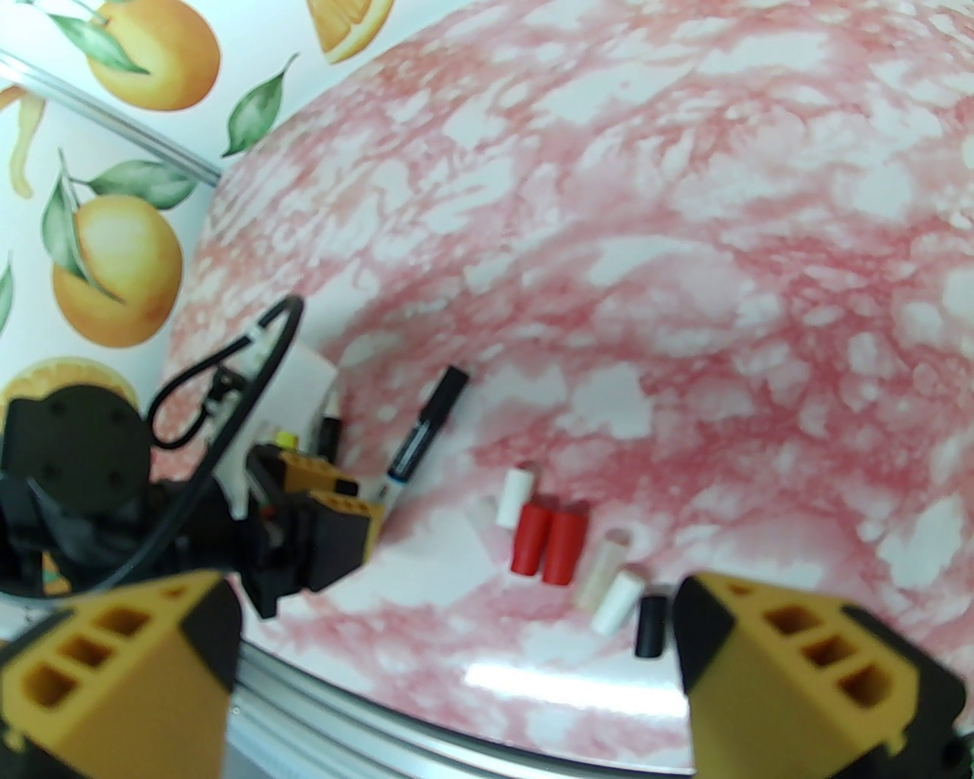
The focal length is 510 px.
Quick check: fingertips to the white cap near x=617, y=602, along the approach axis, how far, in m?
Along the gripper's pointing direction, the white cap near x=617, y=602 lies ahead of the fingertips by 0.08 m.
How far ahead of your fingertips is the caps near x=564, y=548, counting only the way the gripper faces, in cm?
The approach-axis offset between the TCP and the caps near x=564, y=548 is 11 cm.
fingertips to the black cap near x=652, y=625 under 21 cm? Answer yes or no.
yes
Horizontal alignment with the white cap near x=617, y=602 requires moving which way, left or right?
From the hand's current position, the white cap near x=617, y=602 is to the right.
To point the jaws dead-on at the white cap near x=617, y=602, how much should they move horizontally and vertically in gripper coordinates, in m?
Aligning the claw with the white cap near x=617, y=602 in the gripper frame takes 0.07 m to the right and 0.11 m down.
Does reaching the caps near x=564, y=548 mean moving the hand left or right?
Measured against the claw, the caps near x=564, y=548 lies right.
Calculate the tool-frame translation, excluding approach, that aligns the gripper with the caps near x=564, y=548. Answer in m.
In the gripper's frame, pointing the fingers straight at the caps near x=564, y=548 calls for a shift of 0.05 m to the right and 0.10 m down.
